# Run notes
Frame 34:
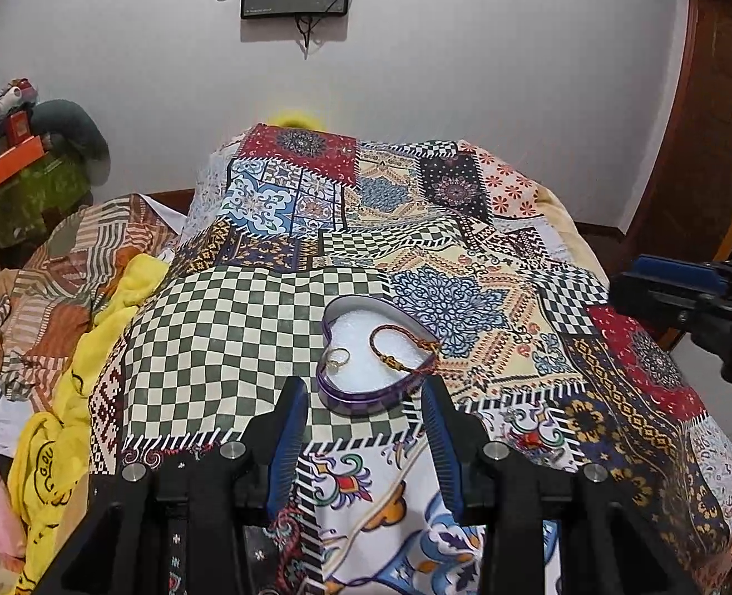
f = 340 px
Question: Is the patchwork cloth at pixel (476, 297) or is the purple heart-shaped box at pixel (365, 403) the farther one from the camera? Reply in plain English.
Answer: Depth comparison of the patchwork cloth at pixel (476, 297) and the purple heart-shaped box at pixel (365, 403): the farther is the patchwork cloth.

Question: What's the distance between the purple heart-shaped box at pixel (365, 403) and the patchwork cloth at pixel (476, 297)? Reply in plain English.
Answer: Taking depth into account, the purple heart-shaped box at pixel (365, 403) and the patchwork cloth at pixel (476, 297) are 18 centimeters apart.

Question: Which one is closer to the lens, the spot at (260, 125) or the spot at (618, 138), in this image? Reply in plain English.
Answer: Looking at the spot at (260, 125) and the spot at (618, 138), the camera sits closer to the spot at (260, 125).

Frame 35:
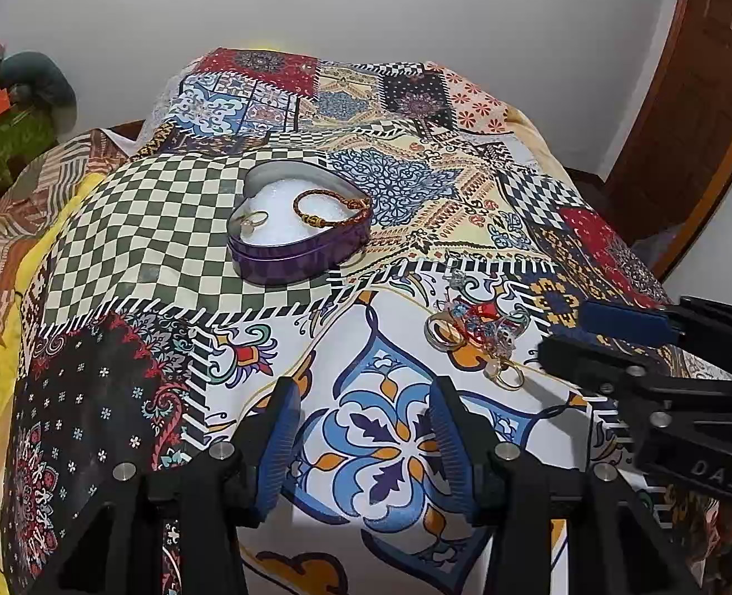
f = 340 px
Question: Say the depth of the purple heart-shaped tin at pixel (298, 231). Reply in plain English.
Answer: The distance between the lens and the purple heart-shaped tin at pixel (298, 231) is 22 centimeters.

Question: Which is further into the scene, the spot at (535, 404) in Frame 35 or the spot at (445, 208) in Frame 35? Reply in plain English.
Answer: Between the spot at (535, 404) in Frame 35 and the spot at (445, 208) in Frame 35, the more distant from the lens is the spot at (445, 208) in Frame 35.

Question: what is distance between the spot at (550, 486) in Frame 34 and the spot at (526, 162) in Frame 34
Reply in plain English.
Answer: Between the spot at (550, 486) in Frame 34 and the spot at (526, 162) in Frame 34, the distance is 179 centimeters.

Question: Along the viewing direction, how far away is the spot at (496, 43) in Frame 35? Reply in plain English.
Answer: In camera coordinates, the spot at (496, 43) in Frame 35 has a depth of 114 centimeters.

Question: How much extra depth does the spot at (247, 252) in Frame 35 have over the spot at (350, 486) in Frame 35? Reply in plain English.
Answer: Along the optical axis, the spot at (247, 252) in Frame 35 is offset behind the spot at (350, 486) in Frame 35 by 9 centimeters.

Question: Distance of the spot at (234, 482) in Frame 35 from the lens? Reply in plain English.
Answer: Measured from the camera, the spot at (234, 482) in Frame 35 is 7 centimeters away.

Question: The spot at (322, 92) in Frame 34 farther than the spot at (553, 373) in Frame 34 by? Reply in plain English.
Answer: The spot at (322, 92) in Frame 34 sits deeper in the scene than the spot at (553, 373) in Frame 34, by 93 centimeters.

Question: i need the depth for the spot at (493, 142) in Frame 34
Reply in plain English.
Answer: The photo places the spot at (493, 142) in Frame 34 at a depth of 143 centimeters.

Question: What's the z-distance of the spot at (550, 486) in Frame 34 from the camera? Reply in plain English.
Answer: The depth at the spot at (550, 486) in Frame 34 is 6 centimeters.

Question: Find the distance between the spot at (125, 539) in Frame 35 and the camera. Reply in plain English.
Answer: The depth at the spot at (125, 539) in Frame 35 is 4 centimeters.

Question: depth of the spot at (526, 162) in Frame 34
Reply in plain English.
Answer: The estimated depth of the spot at (526, 162) in Frame 34 from the camera is 150 centimeters.

